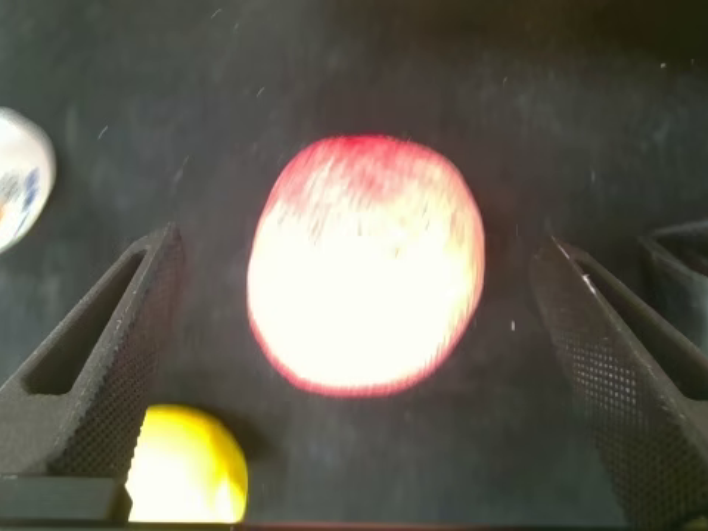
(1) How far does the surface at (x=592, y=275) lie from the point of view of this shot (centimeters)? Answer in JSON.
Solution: {"result_cm": 10.8}
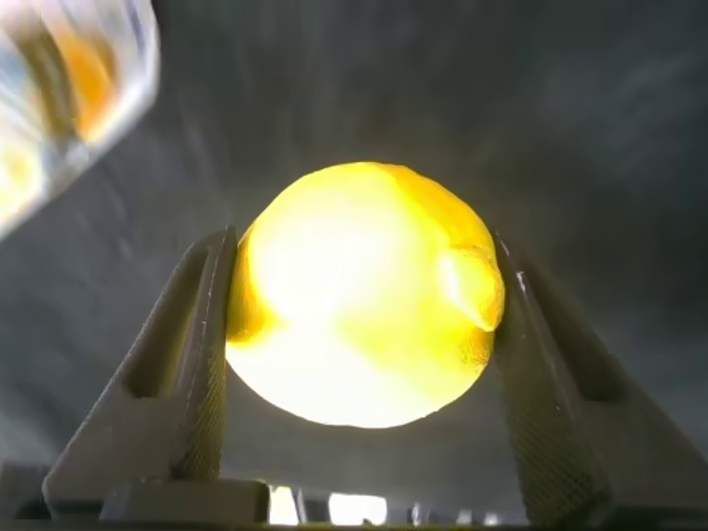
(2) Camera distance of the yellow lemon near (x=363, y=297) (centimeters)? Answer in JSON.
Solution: {"result_cm": 10.2}
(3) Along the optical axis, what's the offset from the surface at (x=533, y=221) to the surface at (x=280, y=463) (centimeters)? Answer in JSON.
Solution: {"result_cm": 19.1}
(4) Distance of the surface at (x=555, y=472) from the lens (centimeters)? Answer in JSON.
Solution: {"result_cm": 8.8}
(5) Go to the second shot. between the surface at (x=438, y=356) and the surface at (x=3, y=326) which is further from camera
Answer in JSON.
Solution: {"result": "surface at (x=3, y=326)"}
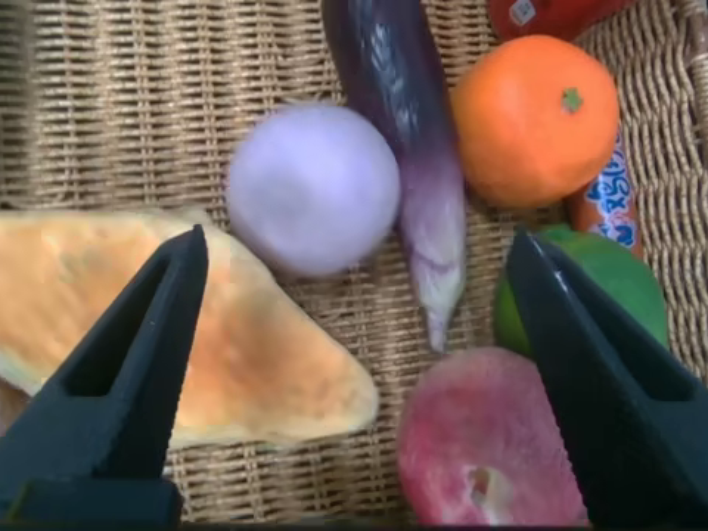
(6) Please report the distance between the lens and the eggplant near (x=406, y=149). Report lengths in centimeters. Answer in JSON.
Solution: {"result_cm": 18.8}
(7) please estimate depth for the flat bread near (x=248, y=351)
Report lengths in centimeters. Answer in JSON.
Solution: {"result_cm": 16.0}
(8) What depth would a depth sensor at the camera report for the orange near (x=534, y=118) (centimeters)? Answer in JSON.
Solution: {"result_cm": 19.7}
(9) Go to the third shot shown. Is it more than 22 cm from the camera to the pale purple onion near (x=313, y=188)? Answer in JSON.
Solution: {"result": false}
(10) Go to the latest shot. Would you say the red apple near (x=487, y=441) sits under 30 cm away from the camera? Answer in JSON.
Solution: {"result": true}
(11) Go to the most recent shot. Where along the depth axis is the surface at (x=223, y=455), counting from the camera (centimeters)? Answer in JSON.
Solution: {"result_cm": 19.6}
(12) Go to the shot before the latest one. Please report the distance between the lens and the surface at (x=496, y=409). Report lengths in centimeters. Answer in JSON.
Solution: {"result_cm": 26.5}
